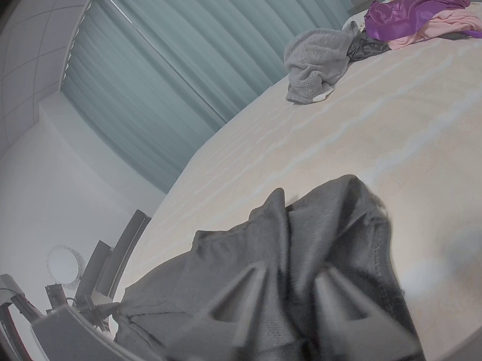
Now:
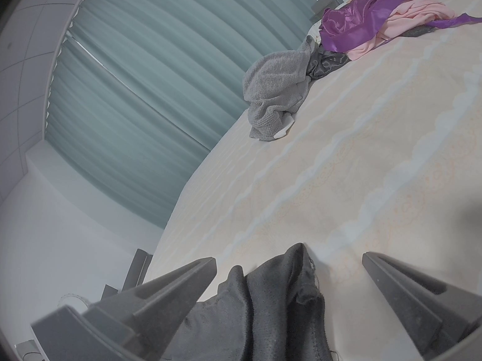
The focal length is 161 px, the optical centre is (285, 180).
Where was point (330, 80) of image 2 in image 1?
[371, 62]
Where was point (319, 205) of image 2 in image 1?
[368, 141]
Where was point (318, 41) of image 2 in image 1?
[362, 28]
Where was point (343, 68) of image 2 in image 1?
[384, 54]
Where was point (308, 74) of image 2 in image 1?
[348, 54]
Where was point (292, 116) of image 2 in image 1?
[331, 86]
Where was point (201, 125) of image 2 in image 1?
[222, 96]
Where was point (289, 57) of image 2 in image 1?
[334, 35]
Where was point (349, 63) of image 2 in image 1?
[389, 51]
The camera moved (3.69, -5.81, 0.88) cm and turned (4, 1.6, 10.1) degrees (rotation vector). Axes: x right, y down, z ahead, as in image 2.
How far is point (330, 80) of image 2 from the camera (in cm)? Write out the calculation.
In image 1: (371, 62)
Lens distortion: too large to triangulate
Depth: about 26.9 cm
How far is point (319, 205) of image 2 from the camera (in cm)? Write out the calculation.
In image 1: (368, 141)
Lens distortion: too large to triangulate
Depth: about 12.9 cm
